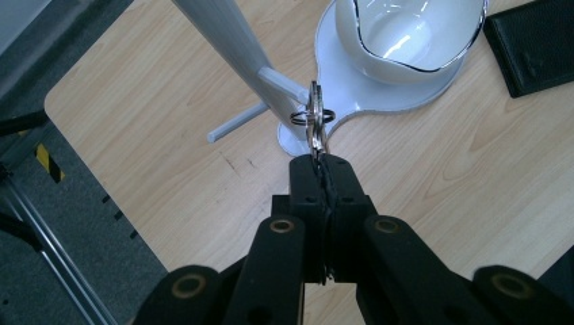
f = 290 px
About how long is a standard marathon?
About 42.2 kilometres
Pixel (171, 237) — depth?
36.6 cm.
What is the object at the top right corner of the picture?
It is a flat black item that looks like a leather wallet or a small notebook cover.
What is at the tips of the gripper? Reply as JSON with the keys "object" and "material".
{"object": "small ring", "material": "shiny metal"}
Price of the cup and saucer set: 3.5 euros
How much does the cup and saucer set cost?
3.5 euros
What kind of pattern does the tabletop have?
Light wood grain
